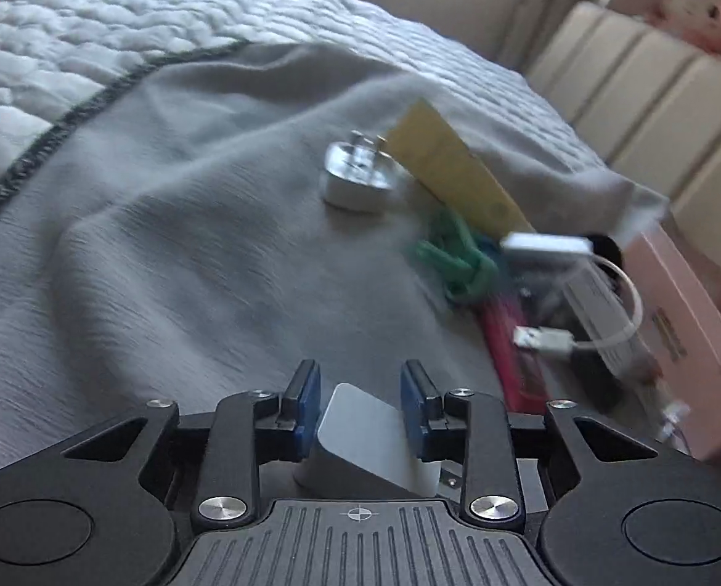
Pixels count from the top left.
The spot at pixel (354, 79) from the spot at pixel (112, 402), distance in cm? It comes to 34.9 centimetres.
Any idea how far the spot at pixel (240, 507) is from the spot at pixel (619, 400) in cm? Estimated: 24.0 centimetres.
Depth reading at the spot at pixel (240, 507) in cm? It's roughly 6.3 centimetres from the lens.
